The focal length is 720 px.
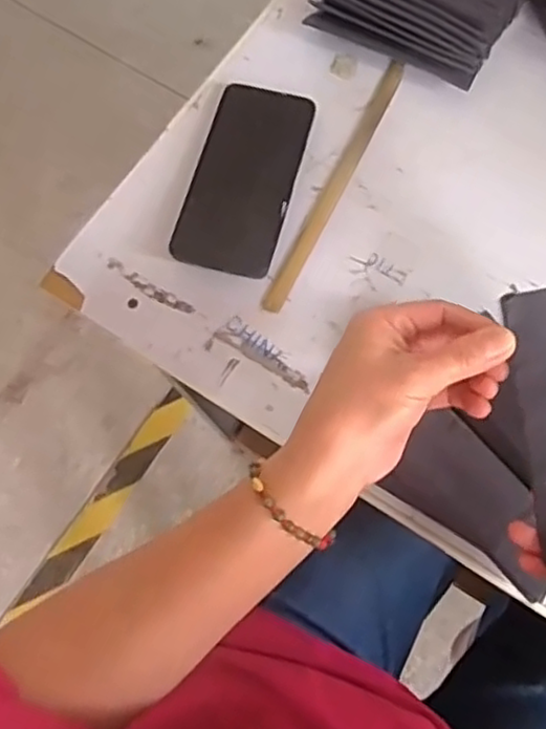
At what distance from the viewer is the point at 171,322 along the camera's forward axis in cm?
56.9

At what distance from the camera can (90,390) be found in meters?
1.398

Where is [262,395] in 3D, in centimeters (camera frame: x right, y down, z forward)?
(-0.5, 2.3, 53.2)

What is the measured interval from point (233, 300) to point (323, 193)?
0.383 feet

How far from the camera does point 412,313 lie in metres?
0.392

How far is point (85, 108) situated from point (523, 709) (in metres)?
1.440

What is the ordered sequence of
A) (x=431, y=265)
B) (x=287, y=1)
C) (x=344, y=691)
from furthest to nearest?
(x=287, y=1) → (x=431, y=265) → (x=344, y=691)

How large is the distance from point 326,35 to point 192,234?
0.704 feet

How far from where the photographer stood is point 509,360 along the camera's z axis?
0.377 metres

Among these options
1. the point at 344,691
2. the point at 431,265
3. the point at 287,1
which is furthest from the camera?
the point at 287,1

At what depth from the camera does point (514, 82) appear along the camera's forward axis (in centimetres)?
59.3

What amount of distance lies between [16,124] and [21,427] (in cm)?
65.0

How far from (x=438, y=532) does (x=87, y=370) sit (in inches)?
40.08

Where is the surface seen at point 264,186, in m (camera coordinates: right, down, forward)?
(-0.004, -0.142, 0.573)

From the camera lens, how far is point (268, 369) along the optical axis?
547 mm

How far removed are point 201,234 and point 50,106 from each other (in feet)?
3.884

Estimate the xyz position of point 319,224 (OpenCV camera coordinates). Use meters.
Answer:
(0.039, -0.112, 0.575)

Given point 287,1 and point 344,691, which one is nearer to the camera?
point 344,691

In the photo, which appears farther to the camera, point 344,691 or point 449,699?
point 449,699

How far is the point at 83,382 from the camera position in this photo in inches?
55.33

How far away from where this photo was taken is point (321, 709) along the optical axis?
0.428m

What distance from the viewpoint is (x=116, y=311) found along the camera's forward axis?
0.577 m

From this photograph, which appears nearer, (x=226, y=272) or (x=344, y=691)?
(x=344, y=691)
